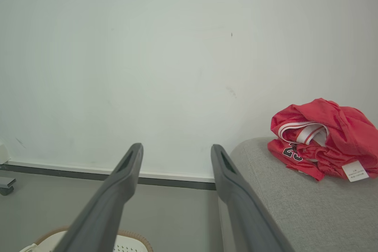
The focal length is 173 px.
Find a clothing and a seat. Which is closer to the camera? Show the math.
Clothing: pixel (330, 138), depth ≈ 28.7 cm
Seat: pixel (307, 209), depth ≈ 25.7 cm
Depths: 25.7 < 28.7
Closer: seat
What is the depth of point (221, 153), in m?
0.10
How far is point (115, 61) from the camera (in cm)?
56.0
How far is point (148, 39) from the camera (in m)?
0.52
